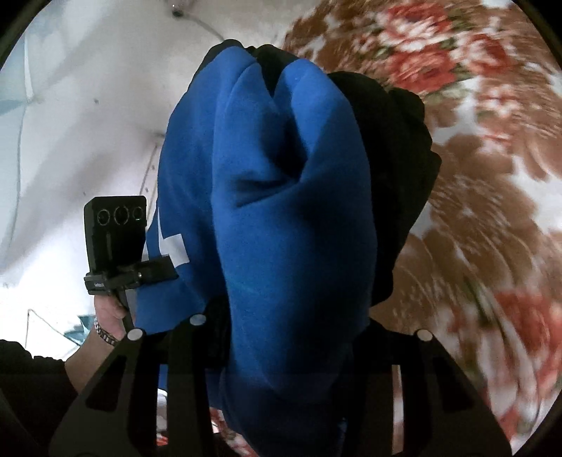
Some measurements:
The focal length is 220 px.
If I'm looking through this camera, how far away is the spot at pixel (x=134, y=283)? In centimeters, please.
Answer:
13.0 cm from the camera.
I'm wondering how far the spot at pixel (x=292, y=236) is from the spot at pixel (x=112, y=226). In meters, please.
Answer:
It's about 0.218 m.
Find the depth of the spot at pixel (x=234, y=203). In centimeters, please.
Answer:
I'd say 6.7 cm.
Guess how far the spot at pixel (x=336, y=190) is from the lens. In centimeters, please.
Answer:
The spot at pixel (x=336, y=190) sits about 6.2 cm away.
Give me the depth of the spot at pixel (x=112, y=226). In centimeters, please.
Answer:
Looks like 17.9 cm.
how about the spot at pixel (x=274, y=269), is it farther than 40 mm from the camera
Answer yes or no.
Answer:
yes
